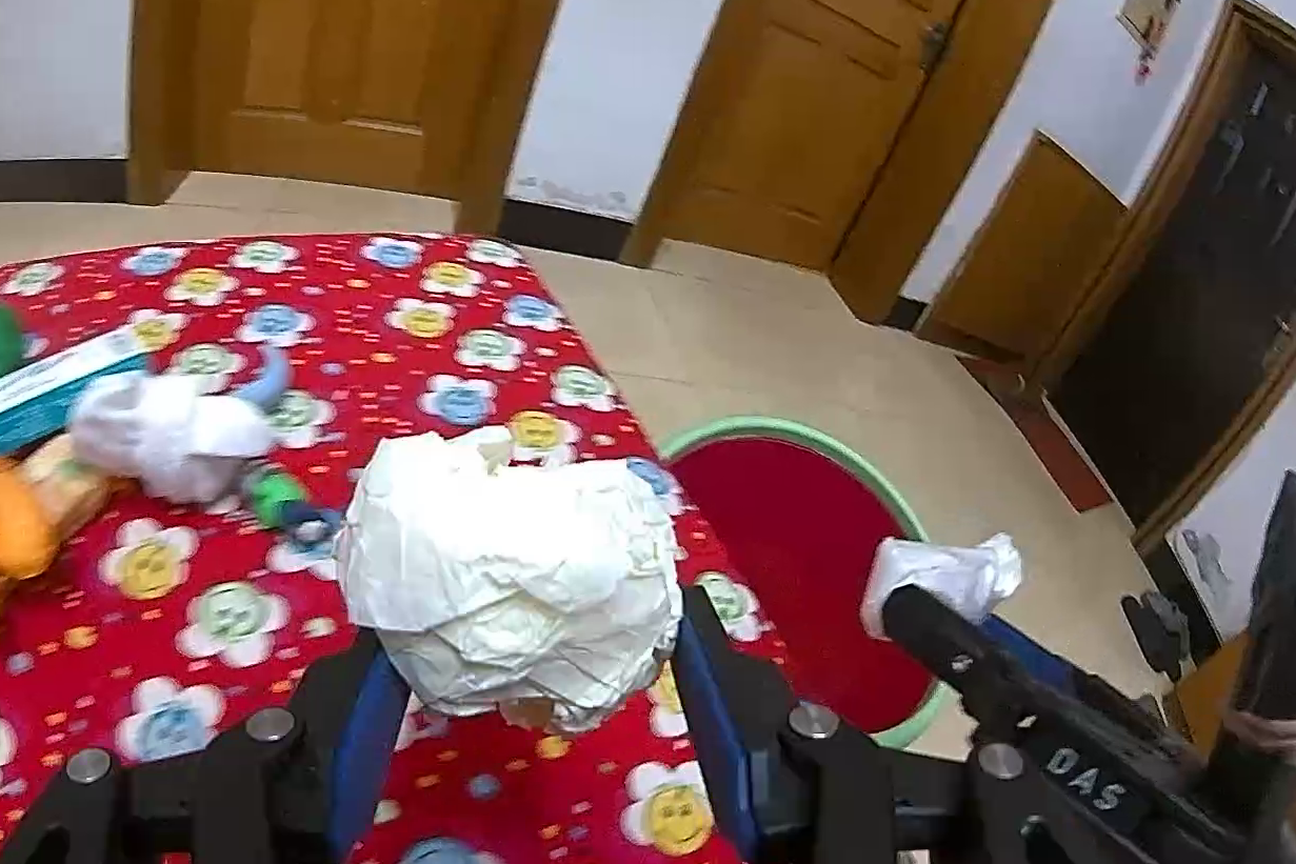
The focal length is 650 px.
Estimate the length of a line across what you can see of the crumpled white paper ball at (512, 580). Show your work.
Real size ≈ 5.5 cm
Opposite edges: (338, 539), (677, 619)
Size in the image = sqrt((677 - 338)^2 + (619 - 539)^2) = 348 px
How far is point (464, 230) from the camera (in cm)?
159.8
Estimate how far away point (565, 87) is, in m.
1.347
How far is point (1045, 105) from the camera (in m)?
1.394
